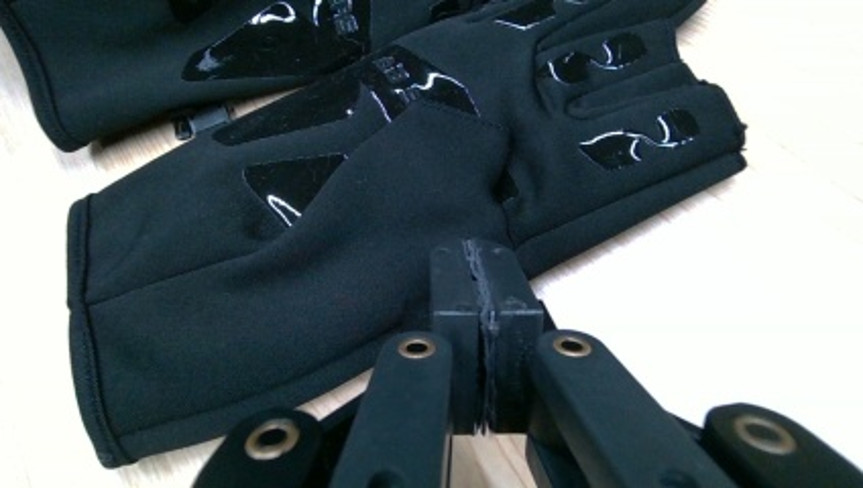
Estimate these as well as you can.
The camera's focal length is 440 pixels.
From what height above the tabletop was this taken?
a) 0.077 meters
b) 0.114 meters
b
